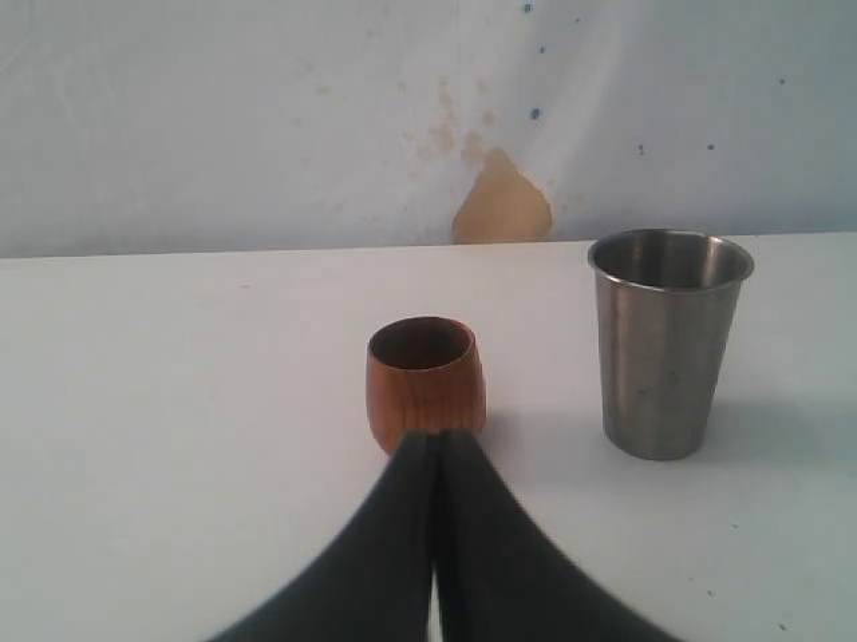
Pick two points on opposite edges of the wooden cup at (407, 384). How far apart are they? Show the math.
Physical size ≈ 7.3 cm
Opposite edges: (365, 393), (481, 369)
Apparent size = √((481 - 365)² + (393 - 369)²) = 118 px
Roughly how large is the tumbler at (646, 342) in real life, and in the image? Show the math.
Physical size ≈ 14.3 cm
Opposite edges: (616, 446), (680, 231)
Apparent size = √((680 - 616)² + (446 - 231)²) = 224 px
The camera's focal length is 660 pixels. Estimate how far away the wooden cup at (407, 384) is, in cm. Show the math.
Depth = focal length × physical size / apparent size = 660 × 7.3 / 118 = 40.8 cm
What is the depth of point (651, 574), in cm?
32.7
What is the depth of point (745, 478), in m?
0.384
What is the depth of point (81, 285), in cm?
73.2
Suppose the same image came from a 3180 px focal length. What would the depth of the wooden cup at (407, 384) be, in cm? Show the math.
Depth = focal length × physical size / apparent size = 3180 × 7.3 / 118 = 196.7 cm
